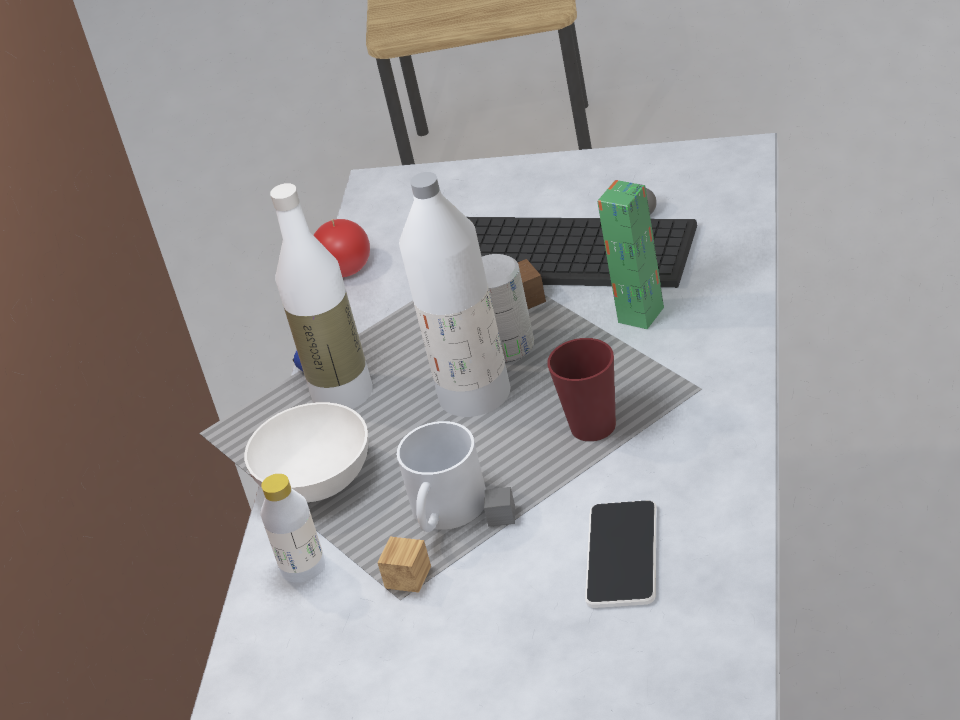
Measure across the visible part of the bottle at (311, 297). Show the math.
Real size ≈ 7.4 cm
Opposite edges: (283, 306), (344, 288)
Apparent size = √((344 − 283)² + (306 − 288)²) = 64 px
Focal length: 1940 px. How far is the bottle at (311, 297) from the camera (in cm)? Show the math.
Distance = focal length × real size ÷ apparent size = 1940 × 7.4 ÷ 64 = 224.3 cm
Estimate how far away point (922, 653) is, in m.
3.10
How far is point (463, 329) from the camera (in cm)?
222.4
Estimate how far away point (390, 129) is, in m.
4.62
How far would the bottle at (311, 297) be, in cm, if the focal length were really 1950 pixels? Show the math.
Distance = focal length × real size ÷ apparent size = 1950 × 7.4 ÷ 64 = 225.5 cm
